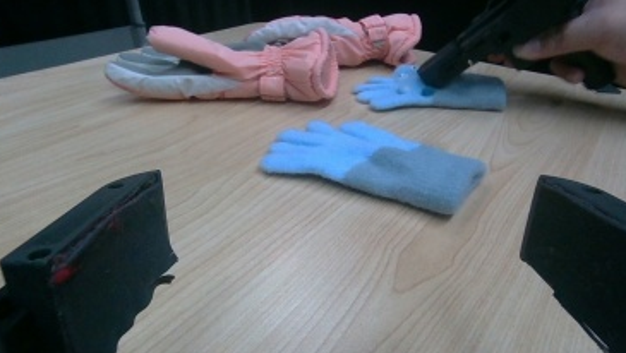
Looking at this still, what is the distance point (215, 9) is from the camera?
0.942 meters

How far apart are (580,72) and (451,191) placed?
0.676ft

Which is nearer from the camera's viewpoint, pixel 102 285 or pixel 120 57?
pixel 102 285

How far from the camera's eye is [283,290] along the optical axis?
163 mm

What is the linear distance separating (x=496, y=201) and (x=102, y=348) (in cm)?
21.1

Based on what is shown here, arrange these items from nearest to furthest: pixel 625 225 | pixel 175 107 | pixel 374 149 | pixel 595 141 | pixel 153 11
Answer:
1. pixel 625 225
2. pixel 374 149
3. pixel 595 141
4. pixel 175 107
5. pixel 153 11

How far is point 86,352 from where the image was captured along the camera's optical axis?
0.207ft

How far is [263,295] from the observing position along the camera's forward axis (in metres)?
0.161

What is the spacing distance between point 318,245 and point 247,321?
0.052 metres

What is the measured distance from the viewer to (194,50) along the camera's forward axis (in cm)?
32.0

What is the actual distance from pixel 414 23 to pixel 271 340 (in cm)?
38.9

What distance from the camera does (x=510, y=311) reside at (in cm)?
15.6

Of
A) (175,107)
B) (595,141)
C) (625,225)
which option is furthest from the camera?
(175,107)

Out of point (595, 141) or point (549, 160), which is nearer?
point (549, 160)

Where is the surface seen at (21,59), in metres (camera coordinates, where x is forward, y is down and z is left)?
(0.812, -0.260, 0.645)

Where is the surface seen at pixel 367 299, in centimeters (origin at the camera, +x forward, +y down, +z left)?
(16.0, 5.3, -2.4)

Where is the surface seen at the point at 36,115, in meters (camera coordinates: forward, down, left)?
(0.321, -0.053, 0.241)

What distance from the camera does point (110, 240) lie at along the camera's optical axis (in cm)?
6.9

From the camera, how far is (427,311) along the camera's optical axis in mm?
155

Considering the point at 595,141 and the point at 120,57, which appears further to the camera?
the point at 120,57

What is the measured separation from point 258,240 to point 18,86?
36.1cm

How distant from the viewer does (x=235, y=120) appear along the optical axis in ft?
1.015

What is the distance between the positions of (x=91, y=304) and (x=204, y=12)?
100.9 cm
